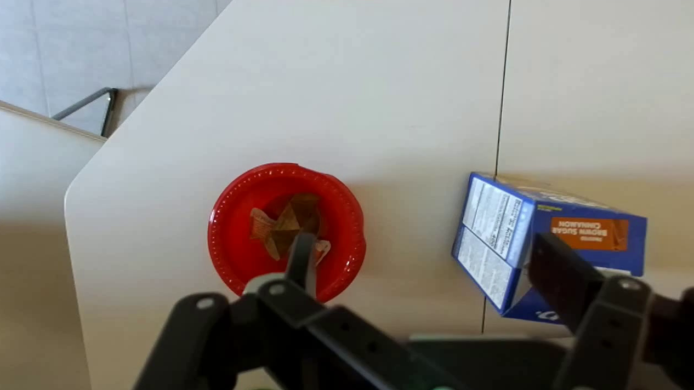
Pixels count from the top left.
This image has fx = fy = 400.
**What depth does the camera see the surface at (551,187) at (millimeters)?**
430 mm

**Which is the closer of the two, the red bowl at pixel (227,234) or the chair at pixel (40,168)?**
The red bowl

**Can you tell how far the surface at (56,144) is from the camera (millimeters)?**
687 mm

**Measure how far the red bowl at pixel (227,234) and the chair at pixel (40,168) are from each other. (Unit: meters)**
0.511 m

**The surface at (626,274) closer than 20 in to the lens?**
Yes

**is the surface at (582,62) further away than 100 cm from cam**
No

